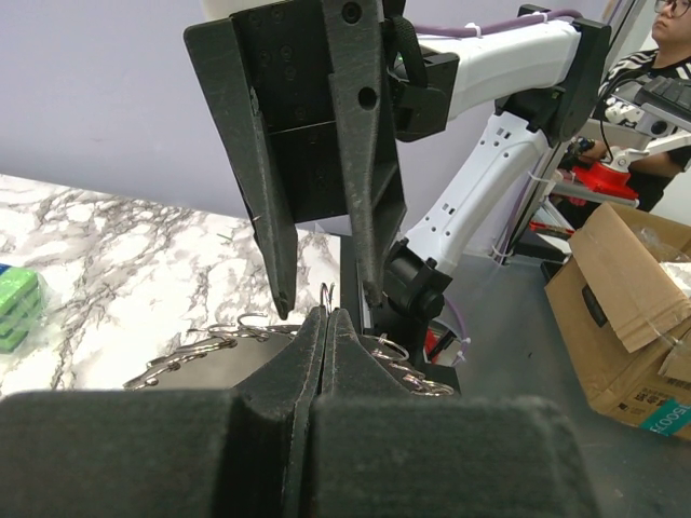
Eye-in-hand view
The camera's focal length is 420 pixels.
The range from the camera to pixel (305, 387) is 3 inches.
In the depth comparison of pixel (184, 57) and pixel (193, 480), the closer one is pixel (193, 480).
The estimated distance from pixel (193, 480) to pixel (51, 272) is 26 inches.
Looking at pixel (113, 349) and pixel (175, 268), the one further back is pixel (175, 268).
The camera is separated from pixel (51, 272) by 22 inches.
The image puts pixel (549, 132) at a depth of 18 inches.
